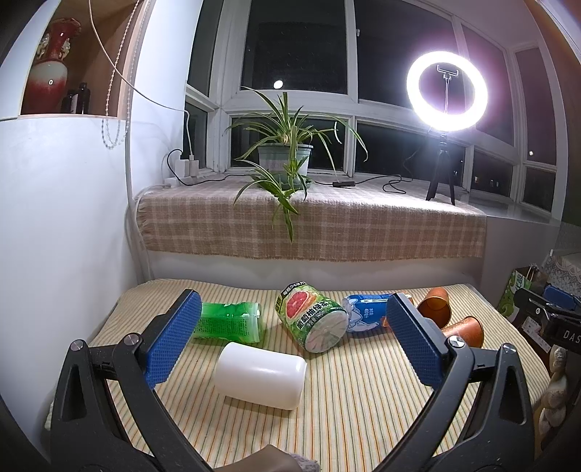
Next, the distance between the grapefruit-label bottle seen at (312, 320) and the white cup seen at (260, 374). Roughly is fine.
The distance is about 4 inches.
How far apart are the green bottle seen at (229, 323) and the surface at (177, 175) in real space, point to point? Roughly is fine.
That's roughly 20 inches.
Find the depth of the grapefruit-label bottle seen at (312, 320). Roughly is fine.
It's about 11 inches away.
Given the white cup seen at (260, 374) and the surface at (177, 175), return the one closer to the camera.
The white cup seen at (260, 374), I think.
How far is it from the surface at (203, 173) over to the surface at (112, 276)? Roughly is fine.
I'd say 28 inches.
distance from camera to the green bottle seen at (229, 323)? Roughly is fine.
12 inches.
What's the distance from my viewpoint to the surface at (259, 195)? Roughly is fine.
I'd estimate 18 inches.
